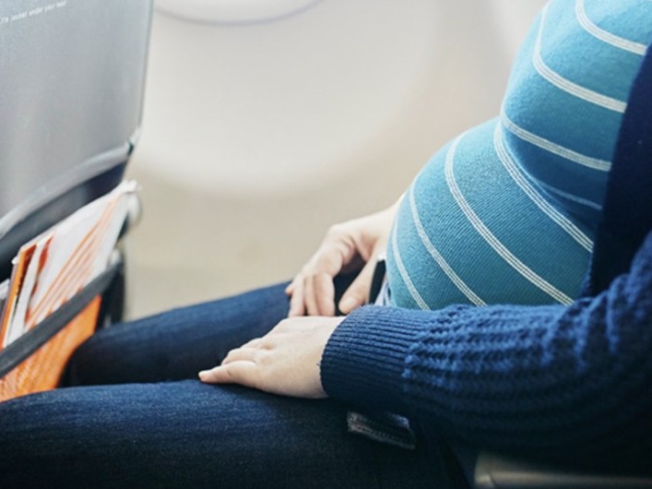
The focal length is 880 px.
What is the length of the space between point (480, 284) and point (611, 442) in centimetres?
21

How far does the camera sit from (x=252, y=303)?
120 cm

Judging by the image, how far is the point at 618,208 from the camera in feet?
2.09

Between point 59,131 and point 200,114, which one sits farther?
point 200,114

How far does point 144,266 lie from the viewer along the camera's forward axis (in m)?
1.72

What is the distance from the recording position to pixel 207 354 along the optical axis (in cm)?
114

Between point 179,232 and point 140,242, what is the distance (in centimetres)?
9

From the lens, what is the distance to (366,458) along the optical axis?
0.80 m

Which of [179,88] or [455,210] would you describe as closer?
[455,210]

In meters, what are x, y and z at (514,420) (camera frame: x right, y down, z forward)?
(0.14, 0.13, 0.65)

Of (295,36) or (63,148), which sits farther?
(295,36)

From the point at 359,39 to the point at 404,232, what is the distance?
0.63 m

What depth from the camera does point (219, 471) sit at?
80 centimetres

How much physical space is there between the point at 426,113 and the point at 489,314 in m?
0.83

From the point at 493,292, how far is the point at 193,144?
91cm

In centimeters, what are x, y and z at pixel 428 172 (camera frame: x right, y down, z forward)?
(11, -8, 93)

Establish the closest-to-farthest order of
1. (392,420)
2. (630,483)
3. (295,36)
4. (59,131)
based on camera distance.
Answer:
(630,483) → (392,420) → (59,131) → (295,36)

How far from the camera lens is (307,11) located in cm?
145

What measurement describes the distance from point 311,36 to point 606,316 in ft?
3.14

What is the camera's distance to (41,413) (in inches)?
34.2

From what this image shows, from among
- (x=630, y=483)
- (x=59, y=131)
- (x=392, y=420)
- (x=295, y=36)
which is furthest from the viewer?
(x=295, y=36)

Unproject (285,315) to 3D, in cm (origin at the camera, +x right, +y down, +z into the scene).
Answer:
(-5, 9, 114)

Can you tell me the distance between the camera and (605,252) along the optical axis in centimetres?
67
